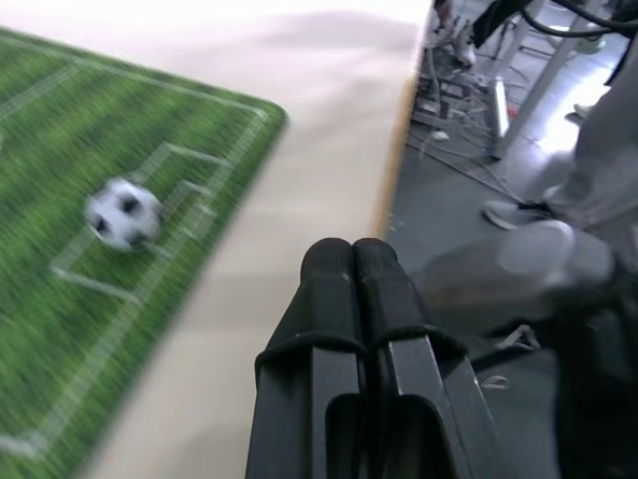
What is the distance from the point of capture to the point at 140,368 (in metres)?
0.126

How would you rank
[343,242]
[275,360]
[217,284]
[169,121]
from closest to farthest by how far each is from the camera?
[275,360] < [343,242] < [217,284] < [169,121]

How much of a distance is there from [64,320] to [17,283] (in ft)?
0.077

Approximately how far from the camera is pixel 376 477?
0.211ft

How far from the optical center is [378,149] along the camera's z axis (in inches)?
8.61

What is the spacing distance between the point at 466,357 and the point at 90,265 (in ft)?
0.436

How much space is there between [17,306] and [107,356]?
3.6 cm

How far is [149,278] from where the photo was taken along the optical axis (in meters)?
0.149

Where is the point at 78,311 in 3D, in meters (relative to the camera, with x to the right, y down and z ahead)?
(-0.078, 0.023, 0.136)

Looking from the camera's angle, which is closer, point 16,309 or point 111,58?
point 16,309

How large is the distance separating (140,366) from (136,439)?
0.021 metres

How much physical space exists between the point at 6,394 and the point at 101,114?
0.142 meters

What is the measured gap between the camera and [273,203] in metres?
0.185

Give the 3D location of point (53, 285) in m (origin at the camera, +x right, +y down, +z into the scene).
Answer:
(-0.089, 0.016, 0.141)

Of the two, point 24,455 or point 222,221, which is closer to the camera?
point 24,455

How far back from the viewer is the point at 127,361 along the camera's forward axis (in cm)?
12.7

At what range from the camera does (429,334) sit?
6.7 centimetres

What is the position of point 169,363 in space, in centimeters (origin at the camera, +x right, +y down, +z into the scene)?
(-4.6, 3.8, 12.9)

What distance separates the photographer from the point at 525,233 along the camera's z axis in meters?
0.387

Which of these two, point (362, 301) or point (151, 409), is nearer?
point (362, 301)

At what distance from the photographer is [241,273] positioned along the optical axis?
157 mm

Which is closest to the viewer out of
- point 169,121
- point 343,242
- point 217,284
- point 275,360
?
point 275,360

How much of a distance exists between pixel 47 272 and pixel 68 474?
68 mm
